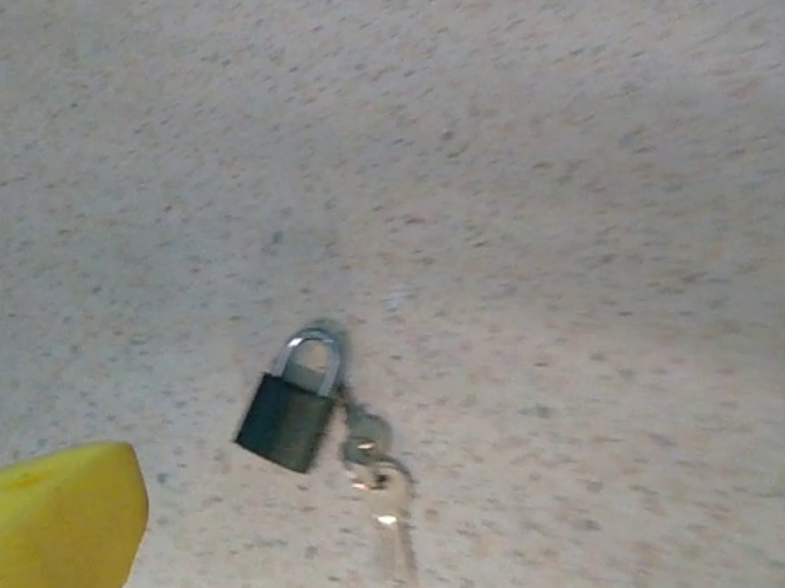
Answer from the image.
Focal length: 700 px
how far ahead of the gripper tips is the black padlock at pixel x=289, y=410 along its axis
Answer in centimeters.
About 12.8 cm

Test item: indicate whether the black padlock at pixel x=289, y=410 is located left or right of the gripper.
Left

